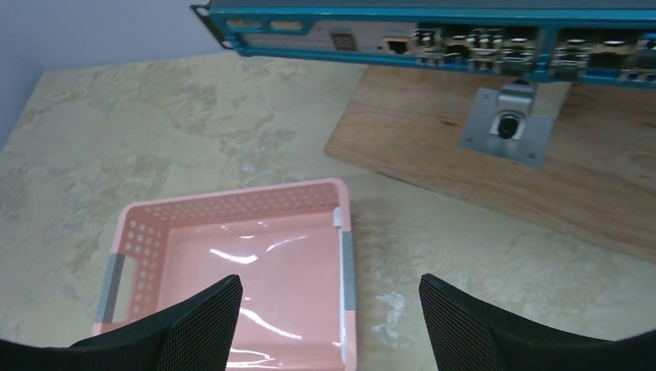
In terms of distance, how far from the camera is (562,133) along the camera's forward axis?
0.43 meters

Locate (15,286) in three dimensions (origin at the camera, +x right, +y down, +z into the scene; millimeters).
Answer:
(-484, 157, 551)

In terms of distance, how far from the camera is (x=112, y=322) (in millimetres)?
408

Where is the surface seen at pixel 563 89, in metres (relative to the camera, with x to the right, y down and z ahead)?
(0.236, -0.096, 0.348)

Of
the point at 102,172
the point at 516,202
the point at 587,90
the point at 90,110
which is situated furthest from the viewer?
the point at 90,110

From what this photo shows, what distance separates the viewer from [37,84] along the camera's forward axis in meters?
0.76

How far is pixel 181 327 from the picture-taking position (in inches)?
3.43

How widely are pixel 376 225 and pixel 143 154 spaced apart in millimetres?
417

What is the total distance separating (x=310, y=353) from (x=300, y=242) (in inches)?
5.31

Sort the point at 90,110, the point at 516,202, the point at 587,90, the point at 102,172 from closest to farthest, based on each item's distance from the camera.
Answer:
the point at 516,202 < the point at 587,90 < the point at 102,172 < the point at 90,110

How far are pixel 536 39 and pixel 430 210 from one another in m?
0.30

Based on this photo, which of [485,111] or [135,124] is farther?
[135,124]

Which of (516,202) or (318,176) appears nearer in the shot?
(516,202)

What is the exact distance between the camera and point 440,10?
17.6 cm

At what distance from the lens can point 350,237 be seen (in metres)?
0.37

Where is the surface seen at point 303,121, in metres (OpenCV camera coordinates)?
(-0.037, -0.098, 0.549)

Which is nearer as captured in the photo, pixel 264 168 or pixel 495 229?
pixel 495 229

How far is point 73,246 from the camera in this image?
55.7 cm

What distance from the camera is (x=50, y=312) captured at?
516 mm

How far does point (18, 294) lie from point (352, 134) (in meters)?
0.56

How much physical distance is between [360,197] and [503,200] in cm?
17.6

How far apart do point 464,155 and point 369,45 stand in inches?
11.10

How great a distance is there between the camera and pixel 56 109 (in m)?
0.71
